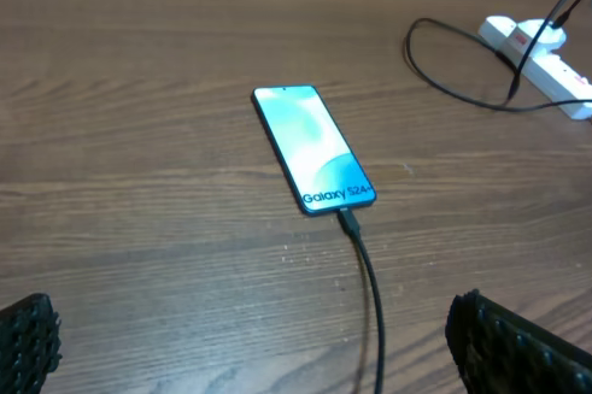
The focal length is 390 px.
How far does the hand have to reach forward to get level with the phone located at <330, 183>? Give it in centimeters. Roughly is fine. ~25 cm
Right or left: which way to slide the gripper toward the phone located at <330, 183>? right
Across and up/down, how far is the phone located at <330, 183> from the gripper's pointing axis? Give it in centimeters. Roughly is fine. right: 8 cm / down: 9 cm
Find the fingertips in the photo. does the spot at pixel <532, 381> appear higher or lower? lower
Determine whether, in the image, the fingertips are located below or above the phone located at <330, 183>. below
